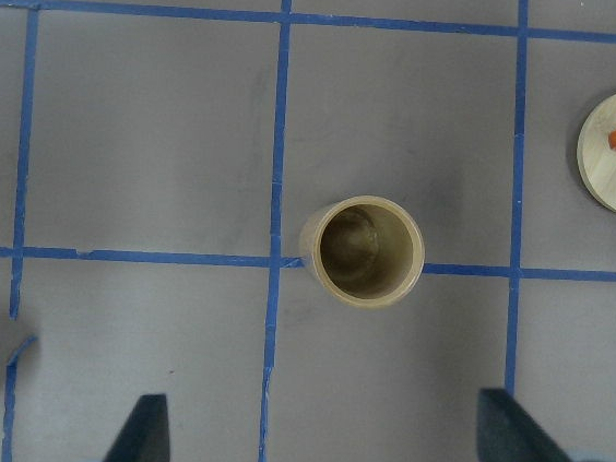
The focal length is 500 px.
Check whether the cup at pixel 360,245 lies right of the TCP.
yes
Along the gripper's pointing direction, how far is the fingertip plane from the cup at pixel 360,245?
326 millimetres
